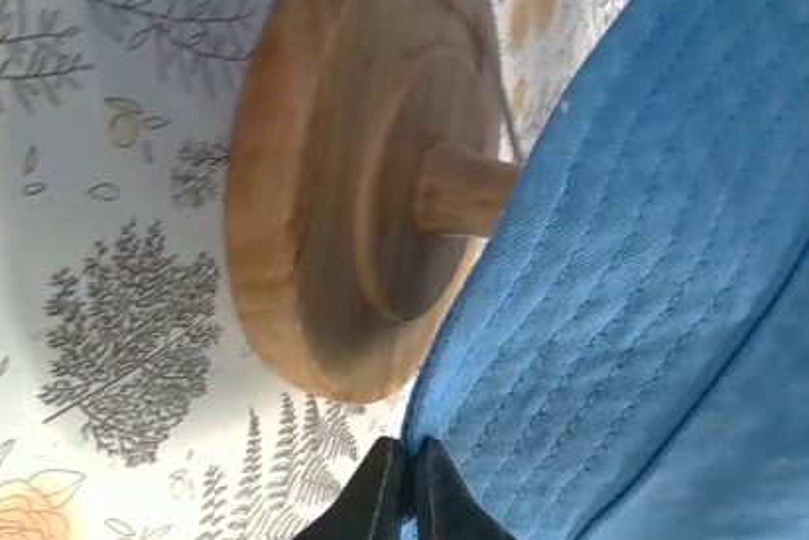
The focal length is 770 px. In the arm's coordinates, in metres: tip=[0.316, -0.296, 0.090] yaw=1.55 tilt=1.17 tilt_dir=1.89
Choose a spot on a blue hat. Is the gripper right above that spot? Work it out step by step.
Blue hat: pixel (741, 355)
Spot straight below the gripper: (98, 360)
Offset right in the picture ≈ 0.082 m
Offset up in the picture ≈ -0.010 m
Picture right, in the arm's axes = (cos(yaw), sin(yaw)) = (cos(1.55), sin(1.55)) = (0.021, 1.000)
Picture up, in the arm's axes = (-sin(yaw), cos(yaw)) = (-1.000, 0.021)
Move = offset right × picture right + offset up × picture up = 0.082 × (0.021, 1.000) + (-0.010) × (-1.000, 0.021) = (0.012, 0.082) m
Goal = tip + move = (0.316, -0.296) + (0.012, 0.082) = (0.328, -0.214) m
Distance to move = √(0.012² + 0.082²) = 0.083 m
Lined up (within 0.02 m)? 0.083 ≥ 0.02, so no
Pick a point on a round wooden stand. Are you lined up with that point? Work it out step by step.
Round wooden stand: pixel (369, 188)
Spot straight below the gripper: (98, 360)
Offset right in the picture ≈ 0.082 m
Offset up in the picture ≈ 0.019 m
Picture right, in the arm's axes = (cos(yaw), sin(yaw)) = (cos(1.55), sin(1.55)) = (0.021, 1.000)
Picture up, in the arm's axes = (-sin(yaw), cos(yaw)) = (-1.000, 0.021)
Move = offset right × picture right + offset up × picture up = 0.082 × (0.021, 1.000) + 0.019 × (-1.000, 0.021) = (-0.017, 0.082) m
Goal = tip + move = (0.316, -0.296) + (-0.017, 0.082) = (0.299, -0.214) m
Distance to move = √((-0.017)² + 0.082²) = 0.084 m
Lined up (within 0.02 m)? 0.084 ≥ 0.02, so no
